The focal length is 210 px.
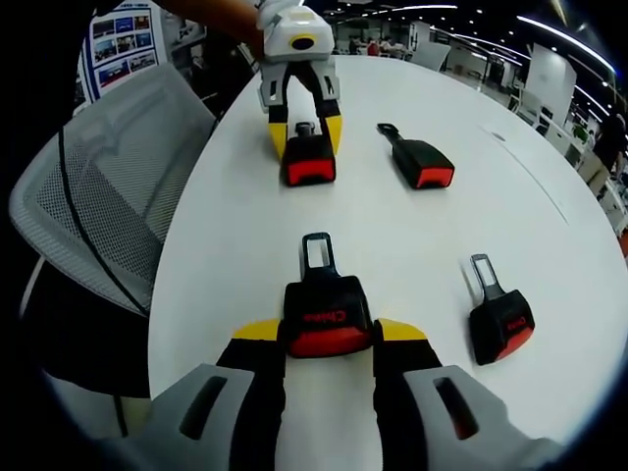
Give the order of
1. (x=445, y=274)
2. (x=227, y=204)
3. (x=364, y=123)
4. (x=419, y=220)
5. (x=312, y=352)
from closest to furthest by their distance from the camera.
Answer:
(x=312, y=352) → (x=445, y=274) → (x=419, y=220) → (x=227, y=204) → (x=364, y=123)

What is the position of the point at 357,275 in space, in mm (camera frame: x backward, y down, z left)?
(-145, 32, -26)

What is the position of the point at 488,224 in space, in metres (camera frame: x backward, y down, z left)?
(-0.166, -0.007, -0.176)

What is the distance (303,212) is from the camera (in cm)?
18.4

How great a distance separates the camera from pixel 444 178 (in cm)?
18.5

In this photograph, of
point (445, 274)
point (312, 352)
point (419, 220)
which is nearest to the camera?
point (312, 352)

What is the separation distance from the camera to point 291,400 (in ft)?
0.304

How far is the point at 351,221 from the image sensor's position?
17.5 centimetres

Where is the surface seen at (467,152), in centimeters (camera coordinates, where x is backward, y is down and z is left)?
(-25.3, -12.5, -23.4)

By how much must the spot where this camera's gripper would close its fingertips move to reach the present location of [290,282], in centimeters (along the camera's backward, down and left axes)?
(-1.8, -2.6, 2.5)

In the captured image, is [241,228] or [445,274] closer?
[445,274]

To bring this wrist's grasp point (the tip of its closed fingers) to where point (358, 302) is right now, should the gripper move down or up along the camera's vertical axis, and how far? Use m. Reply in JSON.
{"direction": "up", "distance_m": 0.021}

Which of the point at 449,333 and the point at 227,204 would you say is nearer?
the point at 449,333

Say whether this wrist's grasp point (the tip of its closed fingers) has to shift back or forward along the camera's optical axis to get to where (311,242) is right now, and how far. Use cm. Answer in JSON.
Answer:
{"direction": "forward", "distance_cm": 3.6}

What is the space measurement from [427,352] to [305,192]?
0.170 m

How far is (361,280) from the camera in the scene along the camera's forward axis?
0.142m

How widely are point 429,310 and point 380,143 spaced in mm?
219

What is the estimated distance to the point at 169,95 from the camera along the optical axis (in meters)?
0.255

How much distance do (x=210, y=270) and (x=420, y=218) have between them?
188 mm

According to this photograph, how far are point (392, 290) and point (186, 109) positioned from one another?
0.463m

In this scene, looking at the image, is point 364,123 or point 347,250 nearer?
point 347,250

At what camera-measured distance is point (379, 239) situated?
16.2 centimetres

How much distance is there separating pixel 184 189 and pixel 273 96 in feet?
0.520

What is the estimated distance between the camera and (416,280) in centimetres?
13.9

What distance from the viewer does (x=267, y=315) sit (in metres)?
0.129

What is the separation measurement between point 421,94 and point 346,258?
0.581 m

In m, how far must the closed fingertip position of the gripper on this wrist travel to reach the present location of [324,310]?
0.024
